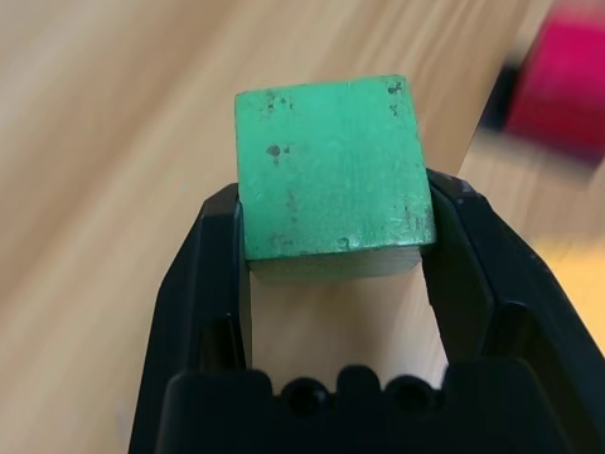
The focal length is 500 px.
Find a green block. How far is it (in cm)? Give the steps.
Location: (330, 162)
Edges: (240, 191), (425, 170)
Size in the image = sqrt((425 - 240)^2 + (191 - 170)^2) = 186 px
Physical size: about 4.2 cm
Depth = focal length * physical size / size in the image = 500 * 4.2 / 186 = 11.3 cm
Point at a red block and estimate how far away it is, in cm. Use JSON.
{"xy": [582, 92], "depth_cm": 18.9}
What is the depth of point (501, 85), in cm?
24.2
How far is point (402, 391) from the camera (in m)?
0.061
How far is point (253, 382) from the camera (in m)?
0.063
